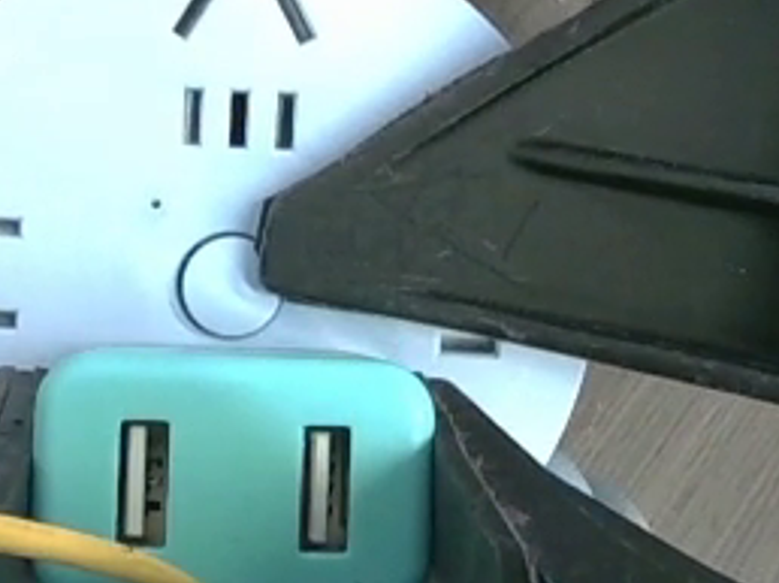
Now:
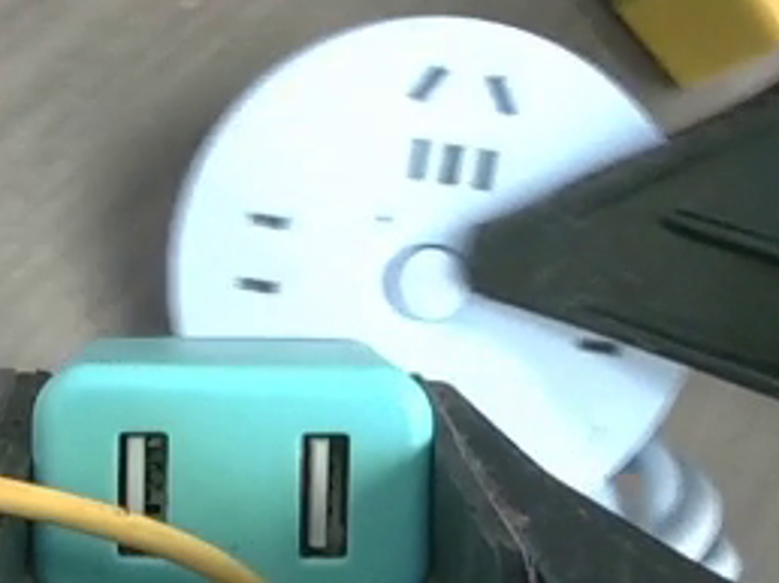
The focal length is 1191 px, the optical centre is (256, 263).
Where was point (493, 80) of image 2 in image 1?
moved
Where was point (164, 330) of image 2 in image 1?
hidden
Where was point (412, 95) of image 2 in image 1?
moved
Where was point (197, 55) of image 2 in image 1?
out of view
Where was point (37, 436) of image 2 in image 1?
on the gripper
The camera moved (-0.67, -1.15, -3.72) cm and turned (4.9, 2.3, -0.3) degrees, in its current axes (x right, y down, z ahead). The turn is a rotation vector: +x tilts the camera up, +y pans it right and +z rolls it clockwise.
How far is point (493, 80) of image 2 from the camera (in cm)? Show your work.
In image 1: it moved, so can't triangulate
Depth ~ 22.0 cm
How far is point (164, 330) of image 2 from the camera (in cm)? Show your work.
In image 1: hidden, so can't triangulate
Depth ~ 25.5 cm
